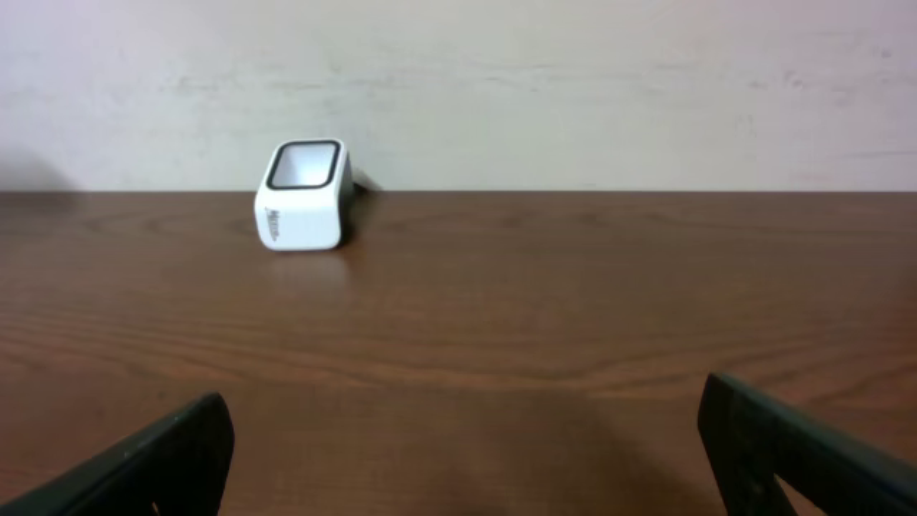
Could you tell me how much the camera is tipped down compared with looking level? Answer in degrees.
31°
